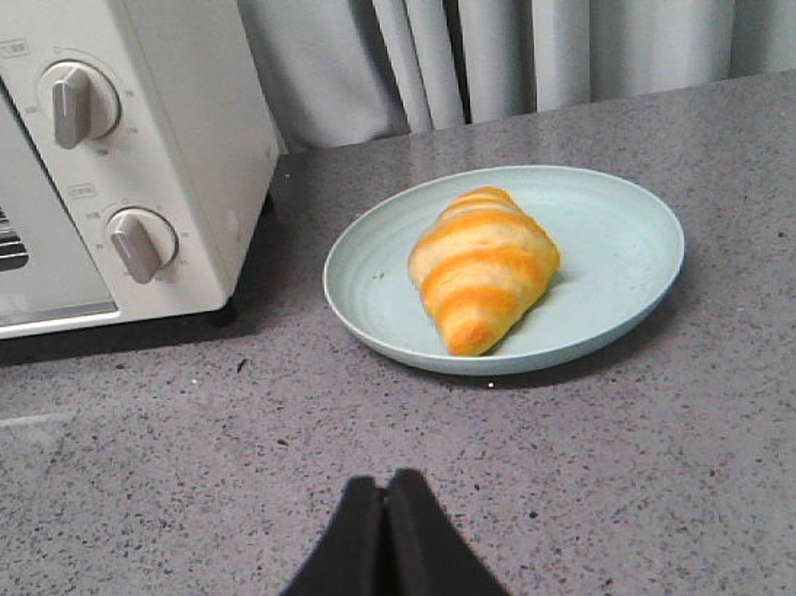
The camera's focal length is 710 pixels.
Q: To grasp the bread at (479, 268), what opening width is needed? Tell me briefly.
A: Edge to edge, the bread at (479, 268) spans 7.6 centimeters.
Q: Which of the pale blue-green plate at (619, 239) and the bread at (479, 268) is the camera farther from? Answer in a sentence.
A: Looking at the pale blue-green plate at (619, 239) and the bread at (479, 268), the one further back is the pale blue-green plate.
